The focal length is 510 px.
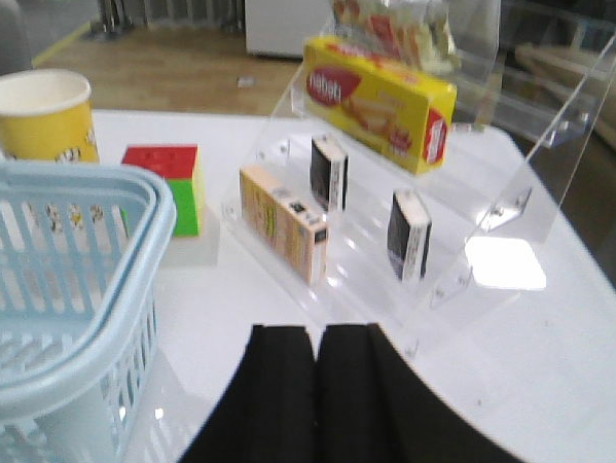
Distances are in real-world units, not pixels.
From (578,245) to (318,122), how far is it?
1.239 ft

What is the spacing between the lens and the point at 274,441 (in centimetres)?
7.8

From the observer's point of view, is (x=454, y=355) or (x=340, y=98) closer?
(x=454, y=355)

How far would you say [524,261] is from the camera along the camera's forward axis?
637 mm

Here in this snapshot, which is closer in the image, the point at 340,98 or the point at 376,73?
the point at 376,73

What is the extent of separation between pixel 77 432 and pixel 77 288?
7.54 inches

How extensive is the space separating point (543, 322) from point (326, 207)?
0.267m

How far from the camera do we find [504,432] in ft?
1.477

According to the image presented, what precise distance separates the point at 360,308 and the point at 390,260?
83mm

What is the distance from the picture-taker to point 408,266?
18.56 inches

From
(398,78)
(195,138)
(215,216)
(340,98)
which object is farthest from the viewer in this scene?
(195,138)

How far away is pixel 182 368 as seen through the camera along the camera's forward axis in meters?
0.486

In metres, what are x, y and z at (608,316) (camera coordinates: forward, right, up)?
(0.568, 0.333, -0.094)

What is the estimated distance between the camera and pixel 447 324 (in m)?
0.548

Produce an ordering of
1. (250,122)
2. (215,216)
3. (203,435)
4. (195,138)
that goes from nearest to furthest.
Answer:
(203,435) → (215,216) → (195,138) → (250,122)

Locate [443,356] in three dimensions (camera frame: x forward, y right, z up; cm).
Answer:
(51.4, 13.7, -12.6)

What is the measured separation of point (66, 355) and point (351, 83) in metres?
0.379

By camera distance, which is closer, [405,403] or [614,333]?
[405,403]

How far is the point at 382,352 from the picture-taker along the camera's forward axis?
0.102 meters

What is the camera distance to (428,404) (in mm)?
85

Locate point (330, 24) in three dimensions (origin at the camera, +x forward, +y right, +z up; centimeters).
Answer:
(59.3, 2.6, 24.3)

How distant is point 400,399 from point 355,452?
0.48 inches

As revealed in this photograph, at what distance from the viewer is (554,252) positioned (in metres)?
0.655
